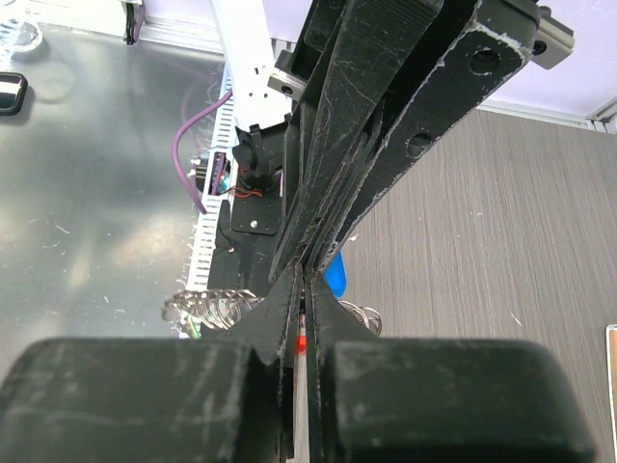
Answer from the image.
[request] Give the depth of pixel (600, 90) relative to the camera. Answer in centimetres.
[reply] 79.2 centimetres
[request] Tell me the distance between the camera and pixel (342, 93). Answer in centimetres.
[reply] 11.9 centimetres
[request] Is the gap between the camera and pixel (15, 245) smaller than 90 centimetres? Return a boolean.
[reply] True
[request] Check whether the distance from the camera to pixel (93, 143) exceeds 40 centimetres. Return a boolean.
[reply] True
[request] how far away is pixel (224, 127) from the camera in this shot
Answer in centimetres.
[reply] 63.3 centimetres
[request] Please tell me the depth of pixel (441, 149) as seen from the camera. Answer in centimetres.
[reply] 70.4 centimetres
